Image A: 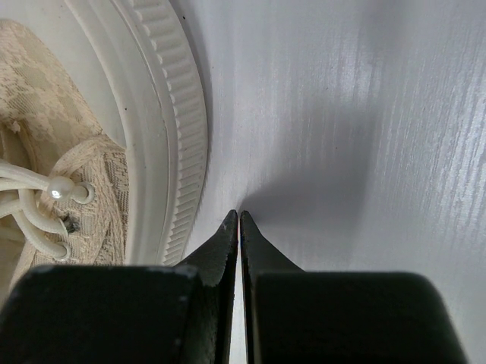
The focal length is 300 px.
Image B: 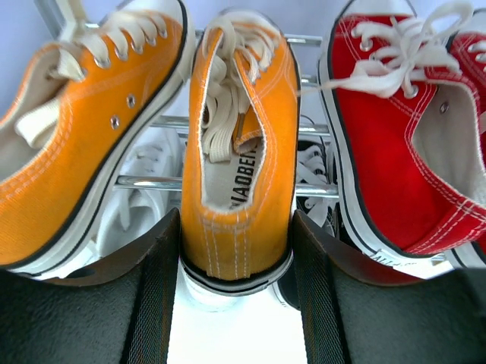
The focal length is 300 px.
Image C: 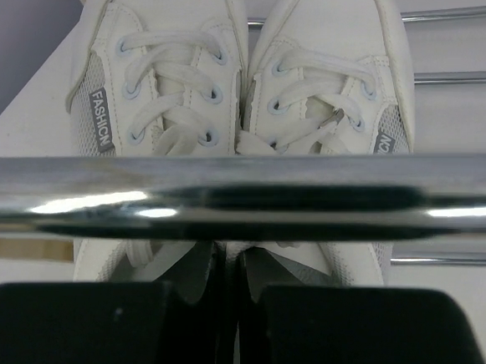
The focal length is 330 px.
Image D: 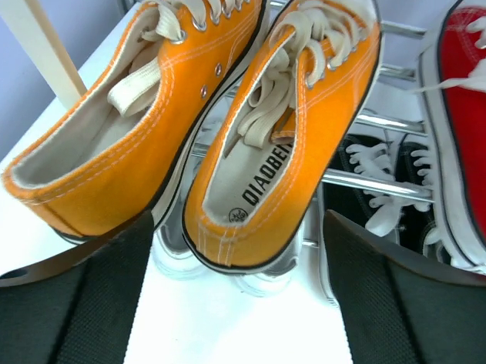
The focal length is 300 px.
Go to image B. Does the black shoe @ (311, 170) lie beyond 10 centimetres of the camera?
Yes.
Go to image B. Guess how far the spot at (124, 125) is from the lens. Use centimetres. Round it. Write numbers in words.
Eighteen centimetres.
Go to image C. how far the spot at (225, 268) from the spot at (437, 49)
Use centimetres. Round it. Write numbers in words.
Twenty-four centimetres.
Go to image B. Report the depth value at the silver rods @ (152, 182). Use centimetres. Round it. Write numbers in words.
Twenty-two centimetres.
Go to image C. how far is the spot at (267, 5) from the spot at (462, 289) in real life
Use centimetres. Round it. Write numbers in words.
Twenty-five centimetres.
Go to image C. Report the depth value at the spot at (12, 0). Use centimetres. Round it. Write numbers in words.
Twenty-six centimetres.
